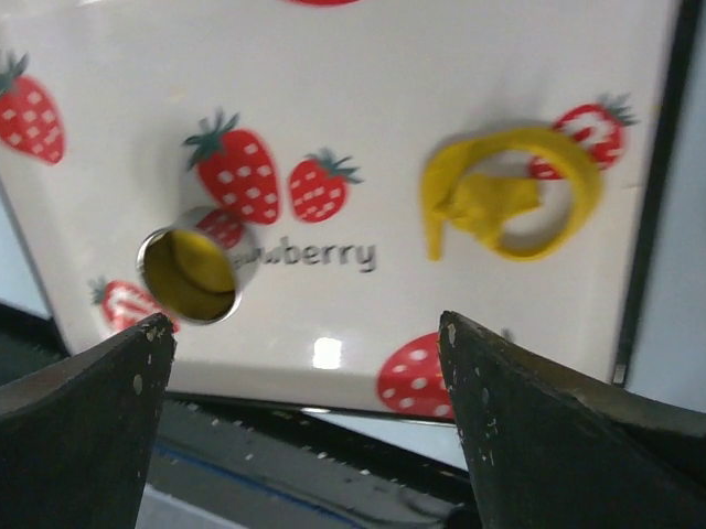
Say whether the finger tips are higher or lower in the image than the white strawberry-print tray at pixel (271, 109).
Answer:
Lower
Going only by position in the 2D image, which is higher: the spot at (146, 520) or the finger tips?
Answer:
The finger tips
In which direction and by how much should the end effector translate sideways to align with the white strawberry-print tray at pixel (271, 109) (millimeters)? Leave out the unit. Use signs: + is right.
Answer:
-17
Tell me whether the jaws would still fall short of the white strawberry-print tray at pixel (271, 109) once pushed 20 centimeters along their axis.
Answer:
Nope
